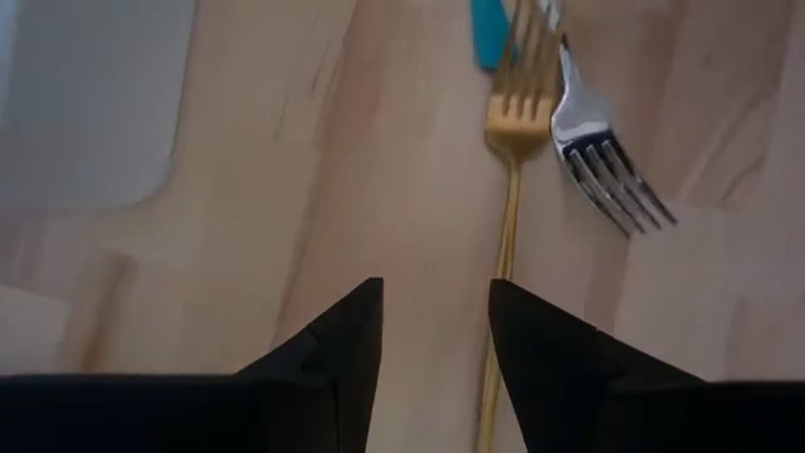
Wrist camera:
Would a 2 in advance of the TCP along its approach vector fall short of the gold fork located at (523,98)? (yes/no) yes
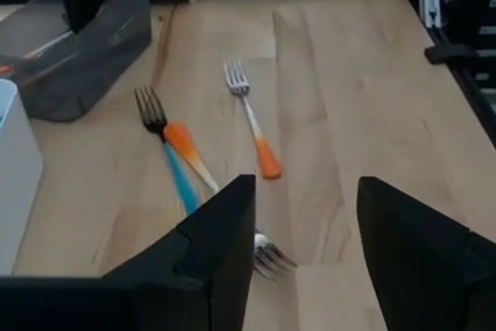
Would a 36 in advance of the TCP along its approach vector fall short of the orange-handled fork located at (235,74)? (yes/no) no
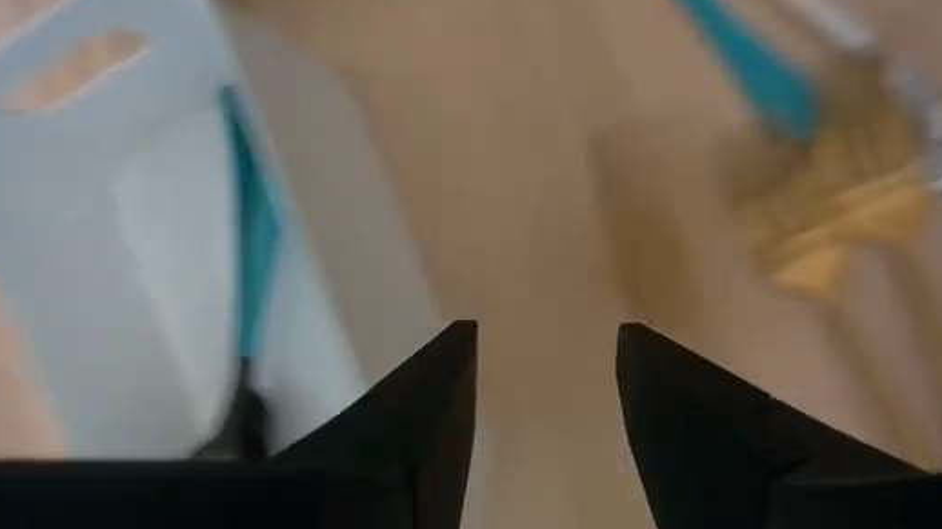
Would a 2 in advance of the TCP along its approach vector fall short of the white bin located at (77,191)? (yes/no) yes
